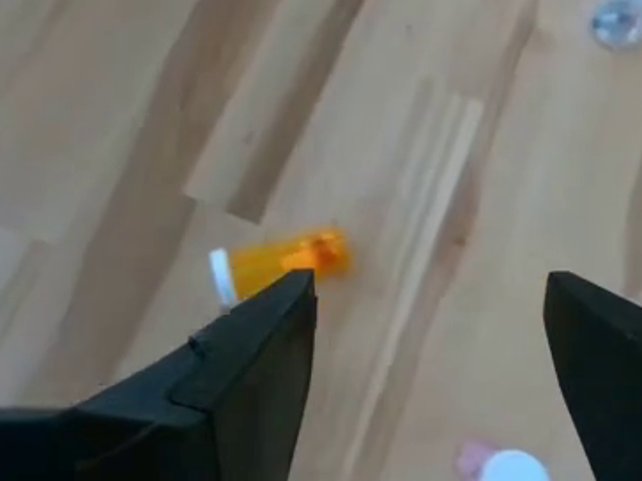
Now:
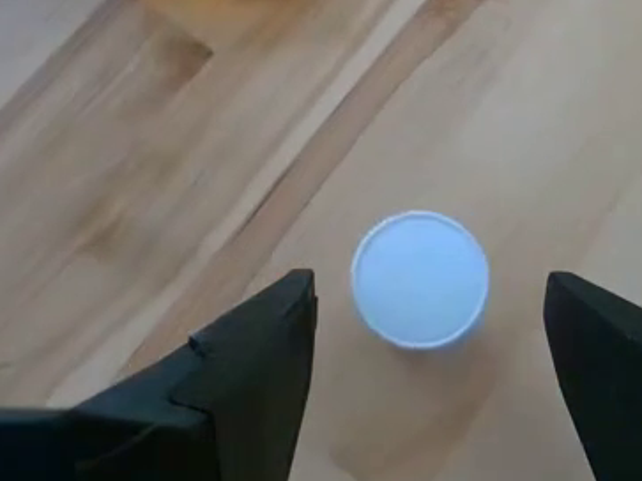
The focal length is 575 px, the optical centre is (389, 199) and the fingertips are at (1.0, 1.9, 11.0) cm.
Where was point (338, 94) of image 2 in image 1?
[395, 339]
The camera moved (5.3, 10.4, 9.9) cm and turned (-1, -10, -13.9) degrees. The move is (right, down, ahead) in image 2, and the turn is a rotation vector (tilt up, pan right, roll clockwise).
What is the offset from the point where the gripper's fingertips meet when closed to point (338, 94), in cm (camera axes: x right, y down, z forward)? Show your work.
In image 1: (395, 339)
Lens distortion: small
Without the rotation = (395, 339) rotated by (1, 10, 13.9) degrees = (462, 340)
Disparity in y = 340 - 94 = 246 px
Pixels from centre = 340 - 199 = 141 px
Depth = (focal length * move down - pixels from centre * move ahead) / disparity = (575 * 10.4 - 141 * 9.9) / 246 = (5980 - 1395.9) / 246 = 4584.1 / 246 = 18.6 cm
Right of the camera = (x - centre x) * depth / focal length = (338 - 389) * 18.6 / 575 = -1.6 cm
Down from the camera = (y - centre y) * depth / focal length = (94 - 199) * 18.6 / 575 = -3.4 cm
Offset = (right, down, depth) - fingertips = (-1.6, -3.4, 18.6) - (1.0, 1.9, 11.0) = (-2.6, -5.3, 7.6) cm
Would the fingertips close on that exact spot? no
